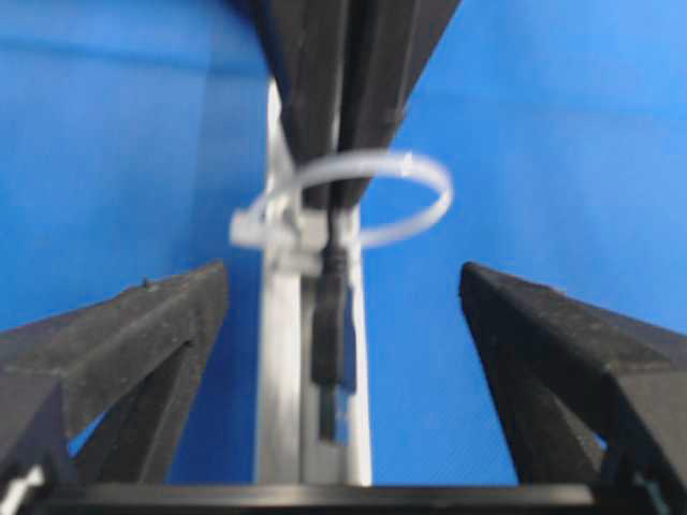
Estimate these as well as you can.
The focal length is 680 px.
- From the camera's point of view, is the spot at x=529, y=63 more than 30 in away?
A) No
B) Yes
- A
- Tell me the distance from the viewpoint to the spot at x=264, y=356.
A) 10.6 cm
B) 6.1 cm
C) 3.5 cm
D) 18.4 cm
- D
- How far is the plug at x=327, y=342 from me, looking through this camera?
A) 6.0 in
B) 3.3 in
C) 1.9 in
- A
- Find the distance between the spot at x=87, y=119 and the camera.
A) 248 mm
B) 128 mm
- A
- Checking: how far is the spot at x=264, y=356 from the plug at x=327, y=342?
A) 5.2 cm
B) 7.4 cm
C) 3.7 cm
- C
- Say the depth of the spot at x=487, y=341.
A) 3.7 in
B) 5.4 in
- B
